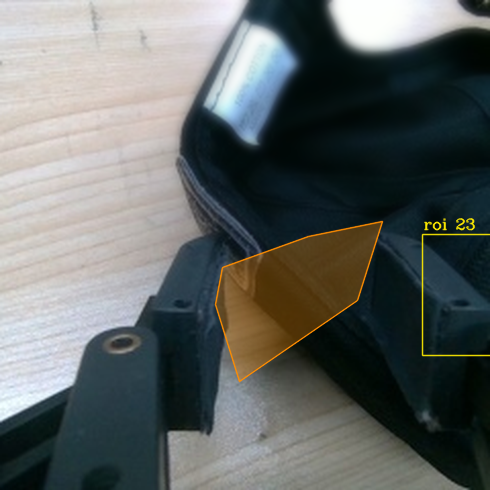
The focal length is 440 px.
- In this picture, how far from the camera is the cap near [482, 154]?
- 153 millimetres
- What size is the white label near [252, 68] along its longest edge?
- 26 millimetres
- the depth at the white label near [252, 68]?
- 111 millimetres
